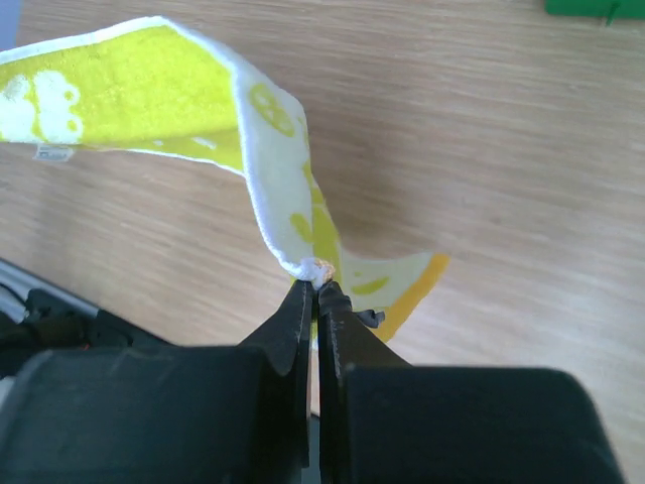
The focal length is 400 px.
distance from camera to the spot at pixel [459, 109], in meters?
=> 0.361 meters
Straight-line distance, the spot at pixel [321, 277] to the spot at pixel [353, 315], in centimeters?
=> 3.4 centimeters
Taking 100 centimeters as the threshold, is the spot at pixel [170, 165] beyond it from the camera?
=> Nope
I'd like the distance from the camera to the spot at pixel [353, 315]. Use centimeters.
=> 10.8 centimeters
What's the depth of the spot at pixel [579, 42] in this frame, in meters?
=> 0.326 meters
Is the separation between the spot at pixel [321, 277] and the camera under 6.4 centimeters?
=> Nope
